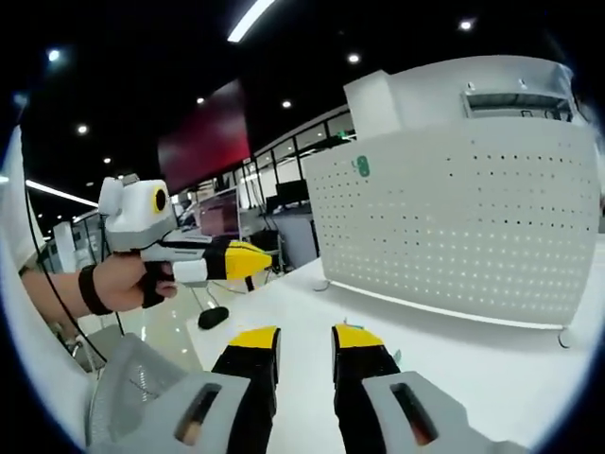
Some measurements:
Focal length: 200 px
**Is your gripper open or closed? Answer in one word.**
Open

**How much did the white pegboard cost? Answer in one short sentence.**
I can't tell its price from the photo.

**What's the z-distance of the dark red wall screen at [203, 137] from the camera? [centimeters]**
65

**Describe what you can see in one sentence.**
Yellow-tipped gripper jaws reach over a white table with a white pegboard standing on it, while a person's hand holds another yellow-tipped device on the left in a room with a dark ceiling.

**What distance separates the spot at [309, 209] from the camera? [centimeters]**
273

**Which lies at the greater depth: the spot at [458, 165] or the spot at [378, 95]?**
spot at [378, 95]

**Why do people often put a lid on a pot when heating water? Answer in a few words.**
To make it boil faster

